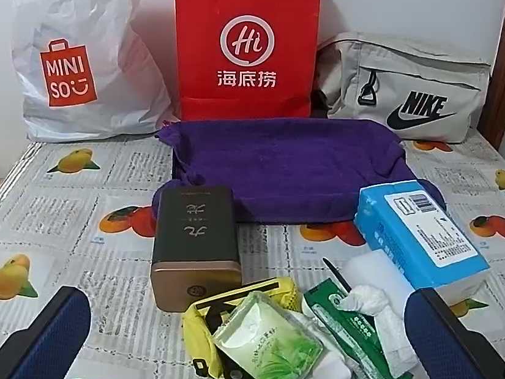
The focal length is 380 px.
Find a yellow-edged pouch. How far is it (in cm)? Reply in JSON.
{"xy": [198, 339], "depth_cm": 28.9}
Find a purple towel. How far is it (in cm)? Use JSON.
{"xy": [286, 170], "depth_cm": 54.5}
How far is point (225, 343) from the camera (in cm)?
27.2
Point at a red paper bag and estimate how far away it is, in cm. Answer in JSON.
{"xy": [246, 24], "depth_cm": 55.0}
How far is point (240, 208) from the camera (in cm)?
43.1
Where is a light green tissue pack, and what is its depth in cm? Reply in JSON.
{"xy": [262, 339], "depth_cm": 26.8}
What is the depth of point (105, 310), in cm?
33.6
